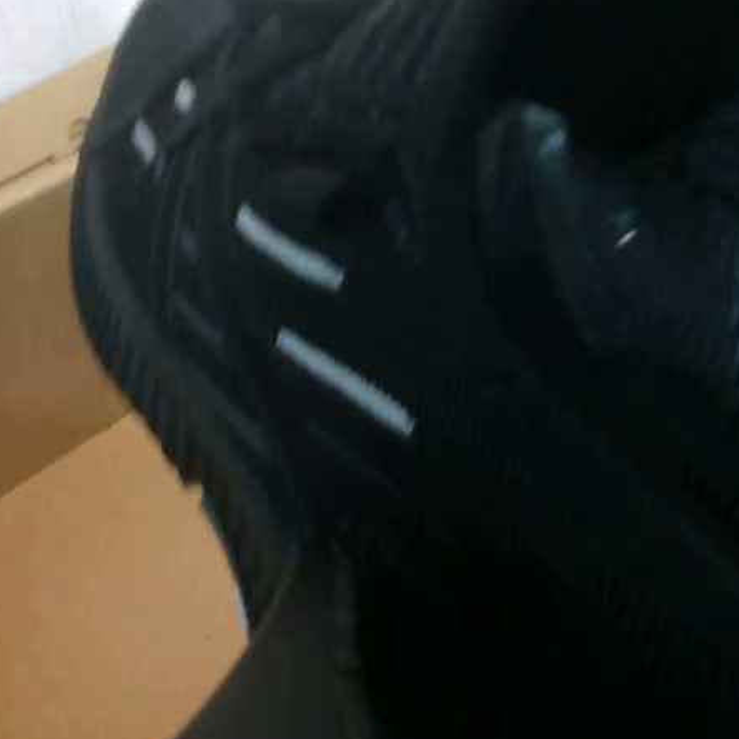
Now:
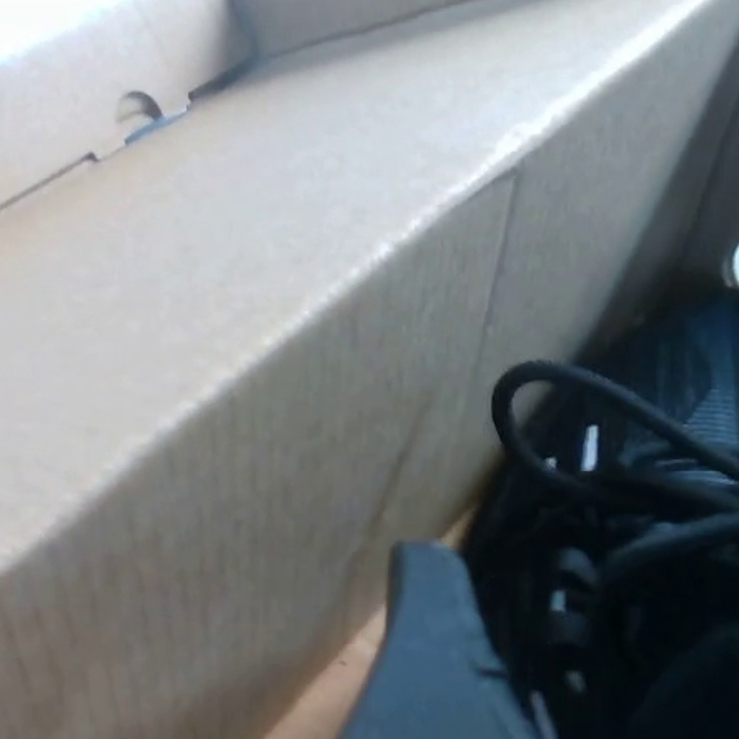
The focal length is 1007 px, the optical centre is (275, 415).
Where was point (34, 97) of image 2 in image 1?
[12, 122]
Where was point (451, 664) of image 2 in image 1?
on the gripper
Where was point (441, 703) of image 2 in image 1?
on the gripper
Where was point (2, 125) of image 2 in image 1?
out of view
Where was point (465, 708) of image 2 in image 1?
on the gripper
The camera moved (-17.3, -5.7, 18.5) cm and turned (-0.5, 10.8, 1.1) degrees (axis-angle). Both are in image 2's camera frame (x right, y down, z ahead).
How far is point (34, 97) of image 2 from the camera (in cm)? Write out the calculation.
Same point in image 1: (12, 122)
Lens distortion: small
Without the rotation = (12, 122) rotated by (0.5, -10.8, -1.1) degrees = (-211, 98)
Parallax in x = -211 - 34 = -245 px
Pixels from centre = -211 - 275 = -486 px
Depth = (focal length * move right - pixels from centre * move ahead) / parallax = (1007 * (-17.3) - (-486) * 18.5) / (-245) = (-17421.1 - (-8991)) / (-245) = -8430.1 / (-245) = 34.4 cm
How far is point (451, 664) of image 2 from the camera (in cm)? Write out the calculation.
Same point in image 1: it moves with the camera, so can't triangulate
Depth by eye ≈ 8.1 cm
